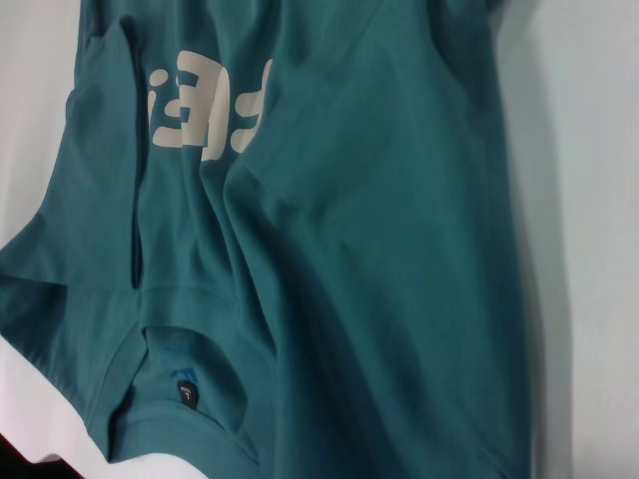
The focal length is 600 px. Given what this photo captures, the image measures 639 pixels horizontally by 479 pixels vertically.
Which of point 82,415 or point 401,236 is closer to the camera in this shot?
point 401,236

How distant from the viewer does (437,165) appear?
22.8 centimetres

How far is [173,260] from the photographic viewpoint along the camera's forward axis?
35.5 centimetres

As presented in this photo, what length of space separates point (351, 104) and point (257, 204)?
0.07m

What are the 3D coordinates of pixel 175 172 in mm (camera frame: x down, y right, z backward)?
(-43, -91, -369)

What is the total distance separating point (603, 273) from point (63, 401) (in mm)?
404

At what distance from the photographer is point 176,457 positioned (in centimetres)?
33.1

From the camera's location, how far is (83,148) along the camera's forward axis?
0.46m

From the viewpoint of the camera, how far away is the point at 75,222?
44.4 centimetres

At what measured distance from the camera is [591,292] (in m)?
0.19

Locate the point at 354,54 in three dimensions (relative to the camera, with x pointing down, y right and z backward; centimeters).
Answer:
(-8.3, 1.3, -26.7)

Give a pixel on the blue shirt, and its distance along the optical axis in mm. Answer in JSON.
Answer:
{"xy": [378, 248], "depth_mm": 243}

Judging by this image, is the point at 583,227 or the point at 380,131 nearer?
the point at 583,227

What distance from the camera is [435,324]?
8.63 inches

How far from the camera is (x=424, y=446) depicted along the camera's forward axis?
218mm

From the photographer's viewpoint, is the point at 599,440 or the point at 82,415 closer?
the point at 599,440

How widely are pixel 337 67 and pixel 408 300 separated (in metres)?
0.11

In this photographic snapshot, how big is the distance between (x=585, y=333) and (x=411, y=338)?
61mm
